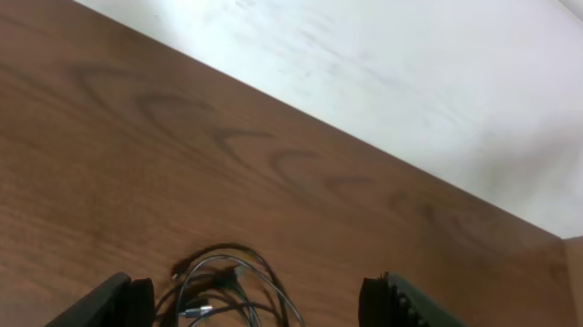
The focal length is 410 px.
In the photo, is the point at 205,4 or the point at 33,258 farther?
the point at 205,4

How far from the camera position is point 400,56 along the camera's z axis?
545 mm

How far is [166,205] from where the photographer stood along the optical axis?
1.626 ft

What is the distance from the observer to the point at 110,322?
0.253 ft

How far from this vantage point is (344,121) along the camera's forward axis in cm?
69.3

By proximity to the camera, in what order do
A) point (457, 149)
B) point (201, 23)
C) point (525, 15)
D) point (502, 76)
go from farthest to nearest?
1. point (457, 149)
2. point (502, 76)
3. point (201, 23)
4. point (525, 15)

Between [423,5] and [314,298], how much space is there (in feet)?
1.30

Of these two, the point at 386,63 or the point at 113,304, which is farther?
the point at 386,63

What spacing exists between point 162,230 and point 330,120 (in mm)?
340

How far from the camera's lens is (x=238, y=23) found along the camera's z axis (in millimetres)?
519

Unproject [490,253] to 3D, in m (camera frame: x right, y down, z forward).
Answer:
(0.387, 0.175, 0.840)

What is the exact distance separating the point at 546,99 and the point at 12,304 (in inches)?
27.37

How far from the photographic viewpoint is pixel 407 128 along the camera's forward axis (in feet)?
2.26

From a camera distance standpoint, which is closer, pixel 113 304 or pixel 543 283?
pixel 113 304

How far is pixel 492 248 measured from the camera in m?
0.85

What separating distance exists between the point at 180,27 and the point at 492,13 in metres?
0.38

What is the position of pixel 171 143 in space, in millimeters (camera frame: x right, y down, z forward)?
(-157, -26, 526)

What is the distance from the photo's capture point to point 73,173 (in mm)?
445

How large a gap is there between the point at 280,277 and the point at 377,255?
18.9cm

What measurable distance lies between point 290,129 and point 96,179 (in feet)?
0.99

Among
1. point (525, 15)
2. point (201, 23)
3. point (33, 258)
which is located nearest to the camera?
point (33, 258)

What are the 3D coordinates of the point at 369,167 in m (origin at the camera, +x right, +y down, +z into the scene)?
(0.134, 0.006, 0.725)

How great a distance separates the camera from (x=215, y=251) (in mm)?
513
